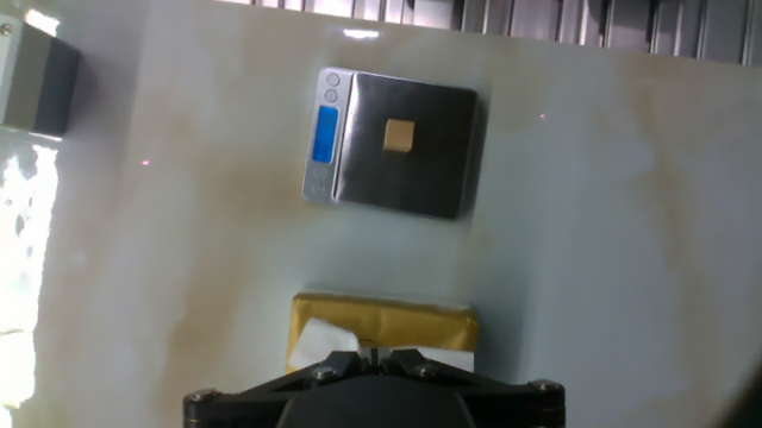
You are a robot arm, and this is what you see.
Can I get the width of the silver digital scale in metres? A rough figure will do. About 0.12 metres
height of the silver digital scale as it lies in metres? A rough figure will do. About 0.03 metres
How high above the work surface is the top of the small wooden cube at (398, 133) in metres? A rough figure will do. About 0.03 metres
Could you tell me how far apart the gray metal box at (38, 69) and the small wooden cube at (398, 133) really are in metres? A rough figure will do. About 0.25 metres
